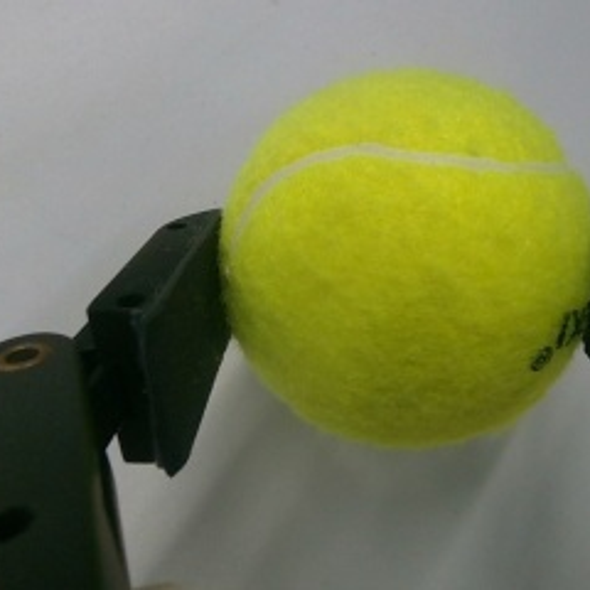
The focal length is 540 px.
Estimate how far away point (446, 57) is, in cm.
18.0
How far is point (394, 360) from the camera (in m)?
0.084
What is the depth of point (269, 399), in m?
0.131
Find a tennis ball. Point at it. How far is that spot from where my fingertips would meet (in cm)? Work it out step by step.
Where the fingertips would meet: pixel (391, 271), depth: about 10.8 cm
Tennis ball: pixel (409, 229), depth: about 7.9 cm
Forward = object depth - fingertip depth = 7.9 - 10.8 = -2.9 cm
Right of the fingertips: about 0.1 cm
Down from the fingertips: about -0.5 cm
Total distance = sqrt(forward^2 + right^2 + down^2) = sqrt((-2.9)^2 + 0.1^2 + (-0.5)^2) = 2.9 cm
